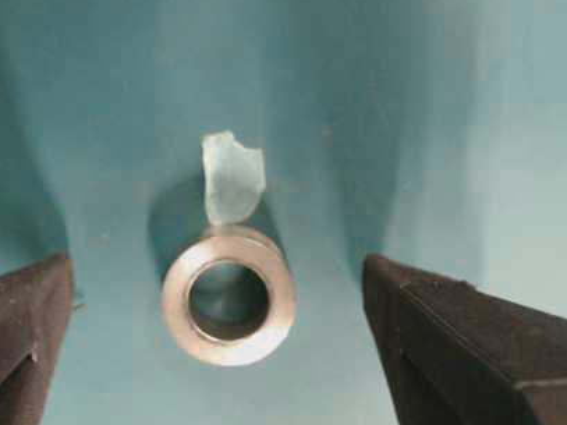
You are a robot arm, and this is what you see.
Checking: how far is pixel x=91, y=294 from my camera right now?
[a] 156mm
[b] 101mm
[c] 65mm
a
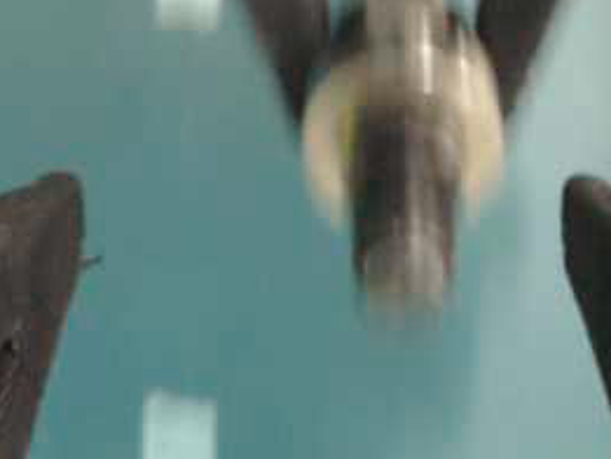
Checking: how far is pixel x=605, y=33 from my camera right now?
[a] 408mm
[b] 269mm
b
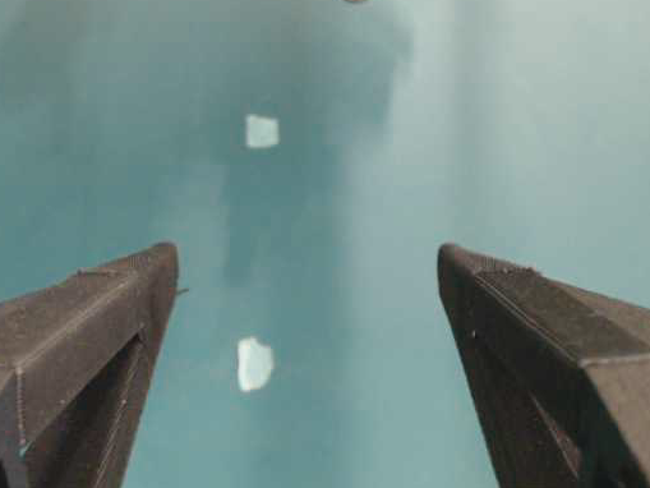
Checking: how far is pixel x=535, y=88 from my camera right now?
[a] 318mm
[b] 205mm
a
